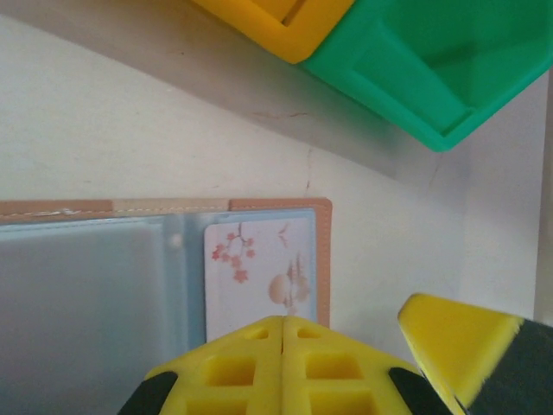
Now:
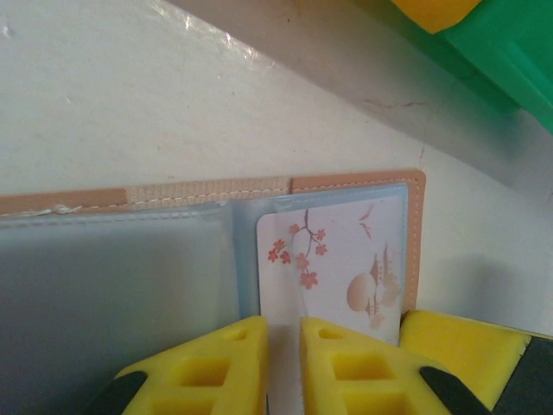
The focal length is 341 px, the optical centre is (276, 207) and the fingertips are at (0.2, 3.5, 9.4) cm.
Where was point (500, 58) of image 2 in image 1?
[349, 81]
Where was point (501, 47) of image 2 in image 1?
[347, 73]
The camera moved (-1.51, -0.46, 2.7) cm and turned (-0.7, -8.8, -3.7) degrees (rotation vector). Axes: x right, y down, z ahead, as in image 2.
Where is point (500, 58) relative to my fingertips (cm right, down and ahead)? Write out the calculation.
Same point in image 1: (349, 81)
Lens distortion: small
Without the rotation = (349, 81) rotated by (0.7, 8.8, 3.7) degrees = (415, 77)
Shift in x = 415 - 500 = -85 px
Pixels from centre = 415 - 276 = 139 px
Depth = (focal length * move right - pixels from centre * move ahead) / shift = (341 * (-1.51) - 139 * 2.7) / (-85) = (-514.91 - 375.3) / (-85) = -890.21 / (-85) = 10.5 cm
Right of the camera = (x - centre x) * depth / focal length = (500 - 276) * 10.5 / 341 = 6.9 cm
Down from the camera = (y - centre y) * depth / focal length = (58 - 207) * 10.5 / 341 = -4.6 cm
Offset = (right, down, depth) - fingertips = (6.9, -4.6, 10.5) - (0.2, 3.5, 9.4) = (6.7, -8.1, 1.1) cm
Is that point where the fingertips would close? no
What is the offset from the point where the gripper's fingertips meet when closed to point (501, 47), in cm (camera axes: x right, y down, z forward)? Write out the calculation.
Same point in image 1: (347, 73)
Lens distortion: small
Without the rotation = (347, 73) rotated by (0.7, 8.8, 3.7) degrees = (414, 68)
Shift in x = 414 - 501 = -87 px
Pixels from centre = 414 - 276 = 138 px
Depth = (focal length * move right - pixels from centre * move ahead) / shift = (341 * (-1.51) - 138 * 2.7) / (-87) = (-514.91 - 372.6) / (-87) = -887.51 / (-87) = 10.2 cm
Right of the camera = (x - centre x) * depth / focal length = (501 - 276) * 10.2 / 341 = 6.7 cm
Down from the camera = (y - centre y) * depth / focal length = (47 - 207) * 10.2 / 341 = -4.8 cm
Offset = (right, down, depth) - fingertips = (6.7, -4.8, 10.2) - (0.2, 3.5, 9.4) = (6.5, -8.3, 0.8) cm
Is that point where the fingertips would close? no
